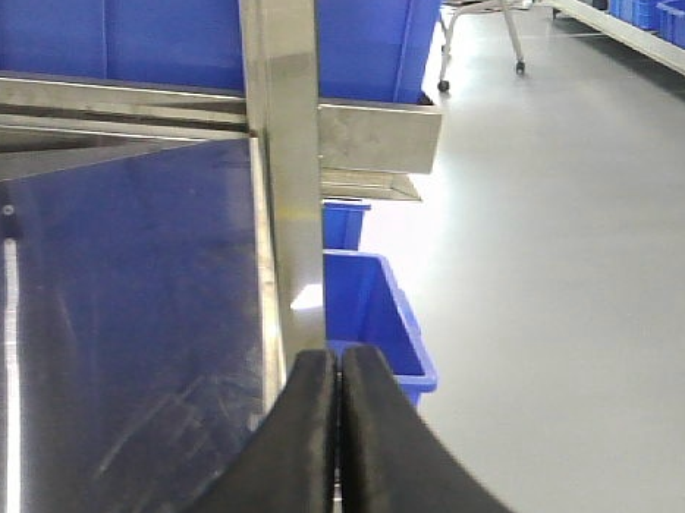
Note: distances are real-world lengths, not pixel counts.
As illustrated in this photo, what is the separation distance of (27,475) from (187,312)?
5.04 inches

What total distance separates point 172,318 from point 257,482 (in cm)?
33.9

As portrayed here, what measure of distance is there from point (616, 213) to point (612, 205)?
0.047 metres

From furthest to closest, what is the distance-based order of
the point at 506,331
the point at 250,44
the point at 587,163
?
the point at 587,163, the point at 506,331, the point at 250,44

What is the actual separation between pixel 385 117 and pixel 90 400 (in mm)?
451

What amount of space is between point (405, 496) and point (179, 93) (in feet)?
2.092

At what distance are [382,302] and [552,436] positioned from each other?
0.439m

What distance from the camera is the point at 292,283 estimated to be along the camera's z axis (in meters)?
0.718

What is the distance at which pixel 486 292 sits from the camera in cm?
179.5

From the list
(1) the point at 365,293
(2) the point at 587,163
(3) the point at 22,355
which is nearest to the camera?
(3) the point at 22,355

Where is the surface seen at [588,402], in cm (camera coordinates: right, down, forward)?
(47.9, 28.4, 144.9)

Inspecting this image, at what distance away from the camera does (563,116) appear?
9.612 feet

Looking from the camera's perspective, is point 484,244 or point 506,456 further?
point 484,244

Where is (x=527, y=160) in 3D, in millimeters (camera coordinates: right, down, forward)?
(643, -335, 2535)

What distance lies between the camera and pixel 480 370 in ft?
5.022

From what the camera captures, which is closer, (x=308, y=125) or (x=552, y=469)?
(x=308, y=125)

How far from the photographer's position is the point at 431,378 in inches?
39.93

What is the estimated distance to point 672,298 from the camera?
176.7 centimetres

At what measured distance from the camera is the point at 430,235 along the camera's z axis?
2.051 m

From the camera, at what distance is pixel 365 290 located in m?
1.256

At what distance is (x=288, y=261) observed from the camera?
701 millimetres

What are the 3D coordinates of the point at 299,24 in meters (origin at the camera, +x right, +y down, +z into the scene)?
(-0.036, -0.195, 0.603)
